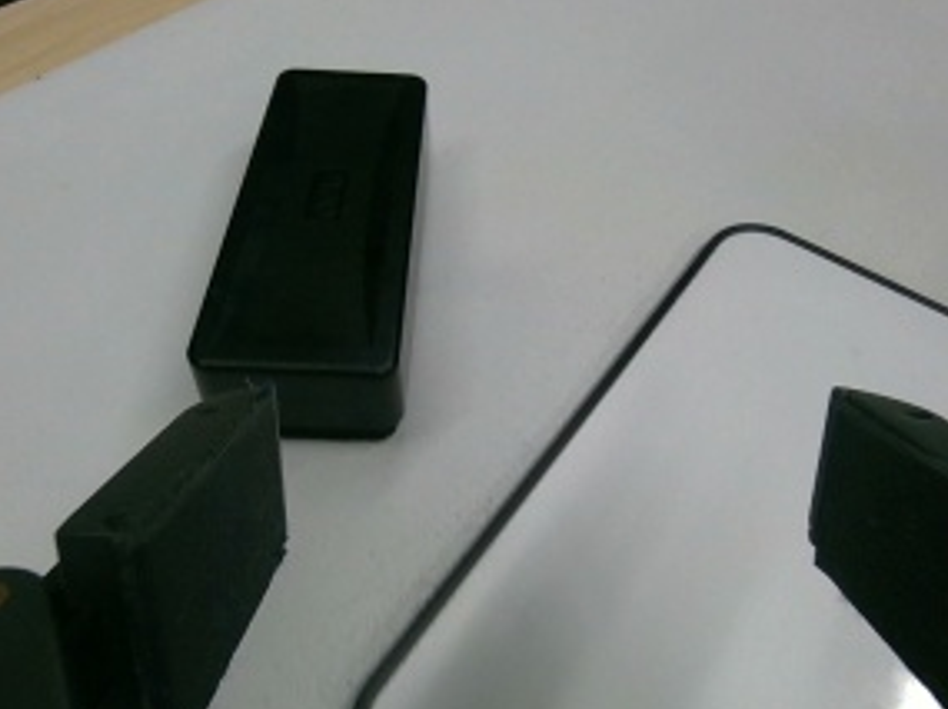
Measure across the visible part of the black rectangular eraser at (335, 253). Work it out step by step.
Real size ≈ 5.0 cm
Edges: (222, 245), (412, 260)
Apparent size = √((412 − 222)² + (260 − 245)²) = 191 px
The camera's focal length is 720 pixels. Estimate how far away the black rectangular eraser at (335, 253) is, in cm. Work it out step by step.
Depth = focal length × real size / apparent size = 720 × 5.0 / 191 = 18.8 cm
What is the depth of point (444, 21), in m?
0.315
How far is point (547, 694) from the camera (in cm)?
15.3
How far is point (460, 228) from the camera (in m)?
0.241
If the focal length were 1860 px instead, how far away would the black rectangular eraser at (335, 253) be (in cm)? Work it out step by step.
Depth = focal length × real size / apparent size = 1860 × 5.0 / 191 = 48.7 cm
